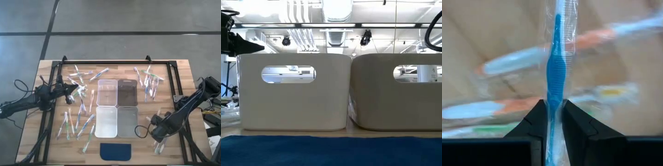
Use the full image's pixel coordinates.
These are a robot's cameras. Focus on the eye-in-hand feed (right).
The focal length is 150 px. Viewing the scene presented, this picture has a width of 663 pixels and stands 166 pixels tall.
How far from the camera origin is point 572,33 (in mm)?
126

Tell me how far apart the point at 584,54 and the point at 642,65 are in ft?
0.192

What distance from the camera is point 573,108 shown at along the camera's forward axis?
0.090 metres

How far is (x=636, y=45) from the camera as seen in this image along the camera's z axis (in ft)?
0.448

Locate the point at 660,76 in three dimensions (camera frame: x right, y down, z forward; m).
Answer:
(0.106, -0.007, 0.154)

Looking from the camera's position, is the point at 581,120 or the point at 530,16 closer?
the point at 581,120

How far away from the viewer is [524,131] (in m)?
0.062

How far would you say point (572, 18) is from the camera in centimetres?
12.0

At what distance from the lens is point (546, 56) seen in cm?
13.0

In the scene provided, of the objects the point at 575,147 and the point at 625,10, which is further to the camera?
the point at 625,10

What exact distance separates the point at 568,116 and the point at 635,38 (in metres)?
0.100

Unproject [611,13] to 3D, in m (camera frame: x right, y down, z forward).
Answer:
(0.047, -0.056, 0.123)

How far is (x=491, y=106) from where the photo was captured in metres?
0.143

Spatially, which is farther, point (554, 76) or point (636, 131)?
point (636, 131)

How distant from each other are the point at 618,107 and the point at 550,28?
0.110 m

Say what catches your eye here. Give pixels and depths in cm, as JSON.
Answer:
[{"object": "blue toothbrush", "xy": [554, 69], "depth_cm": 9.3}]

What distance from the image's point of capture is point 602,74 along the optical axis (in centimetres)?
14.6

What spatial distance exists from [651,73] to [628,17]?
0.203 feet
